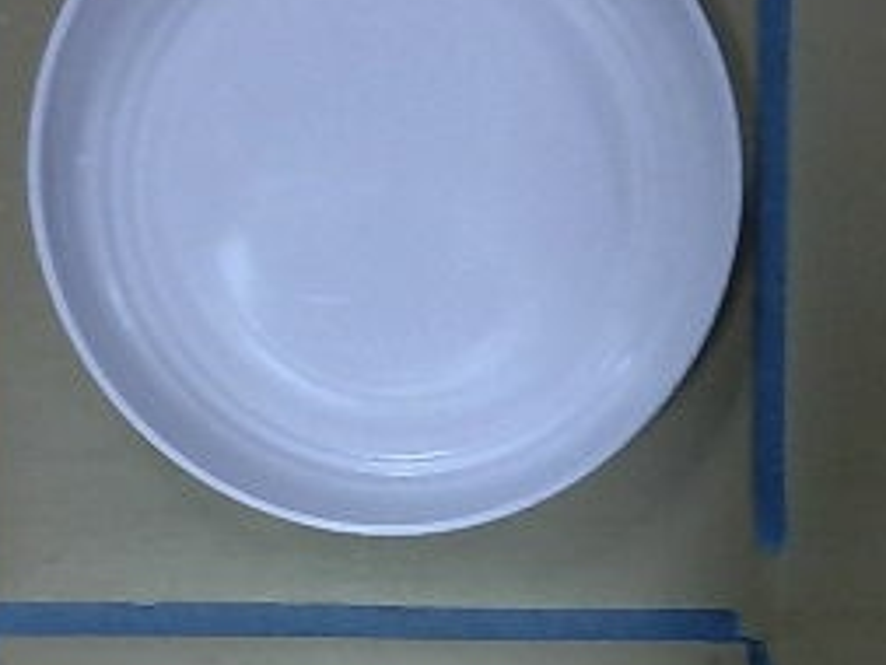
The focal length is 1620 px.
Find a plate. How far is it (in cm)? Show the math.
Position in the image: (386, 120)
Endpoints: (29, 173), (740, 173)
Apparent size = 740 - 29 = 711 px
Real size ≈ 20.1 cm
Depth = focal length × real size / apparent size = 1620 × 20.1 / 711 = 45.8 cm
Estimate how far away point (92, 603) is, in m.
0.491
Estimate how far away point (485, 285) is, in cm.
47.8
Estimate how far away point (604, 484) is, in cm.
48.9
